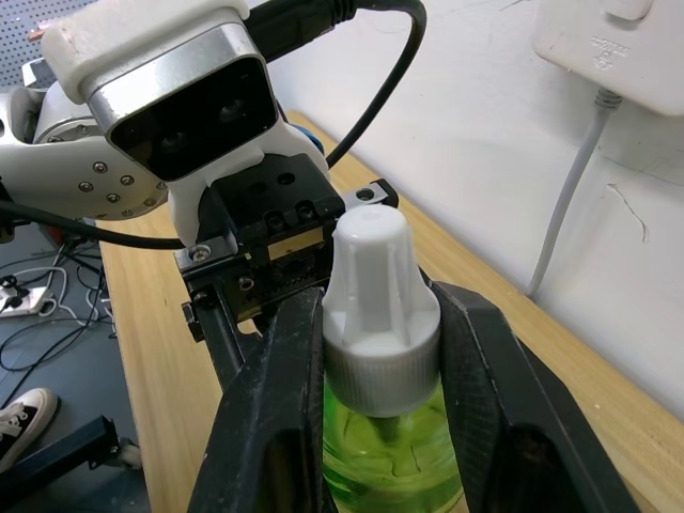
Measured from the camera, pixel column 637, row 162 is 21.8 centimeters away.
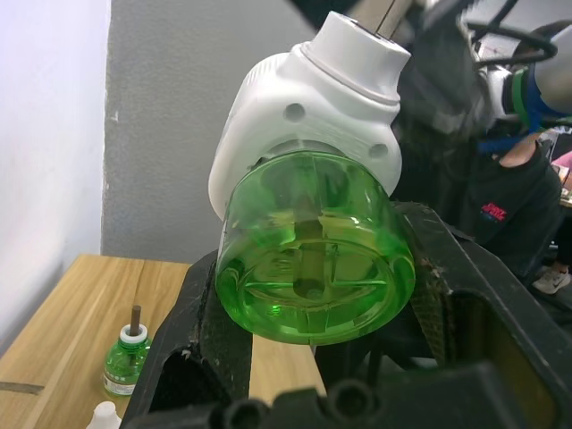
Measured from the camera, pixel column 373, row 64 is 8.5 centimeters away.
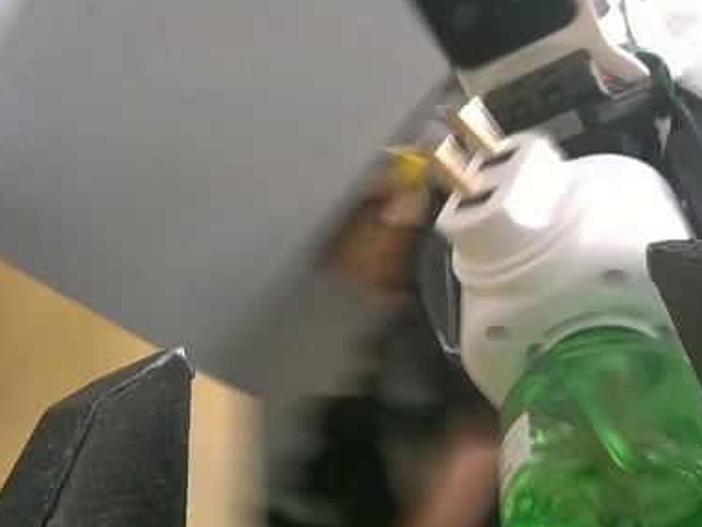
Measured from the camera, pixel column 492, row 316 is 14.6 centimeters away.
